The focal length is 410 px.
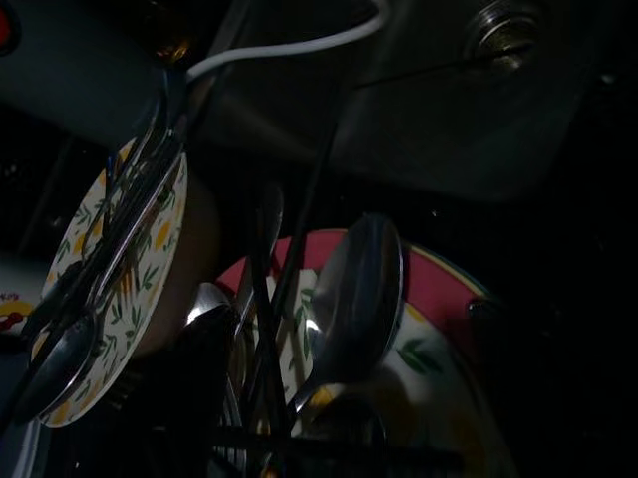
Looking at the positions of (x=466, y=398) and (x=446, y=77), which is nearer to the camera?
(x=466, y=398)

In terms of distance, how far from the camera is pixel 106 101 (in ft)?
1.16

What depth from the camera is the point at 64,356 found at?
0.23 metres

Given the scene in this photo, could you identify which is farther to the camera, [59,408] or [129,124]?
[129,124]

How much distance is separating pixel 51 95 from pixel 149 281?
9.12 inches

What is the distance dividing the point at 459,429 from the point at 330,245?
0.08 meters

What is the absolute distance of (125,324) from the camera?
0.21 m

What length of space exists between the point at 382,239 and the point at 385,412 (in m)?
0.06

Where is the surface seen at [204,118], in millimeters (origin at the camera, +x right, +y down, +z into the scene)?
(-122, -124, 408)

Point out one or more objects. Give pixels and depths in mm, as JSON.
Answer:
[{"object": "large spoon", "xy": [355, 300], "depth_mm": 137}]

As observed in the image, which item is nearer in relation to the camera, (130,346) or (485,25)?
(130,346)

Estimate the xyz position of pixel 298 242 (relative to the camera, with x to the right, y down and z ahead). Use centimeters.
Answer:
(-1.1, 0.1, 17.6)

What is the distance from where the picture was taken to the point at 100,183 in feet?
1.01

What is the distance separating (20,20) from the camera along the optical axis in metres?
0.29

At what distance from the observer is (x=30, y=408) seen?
0.727 feet

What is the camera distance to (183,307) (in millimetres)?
214

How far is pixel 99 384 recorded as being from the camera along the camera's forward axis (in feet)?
0.65

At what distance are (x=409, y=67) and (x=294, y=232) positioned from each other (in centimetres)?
37.9
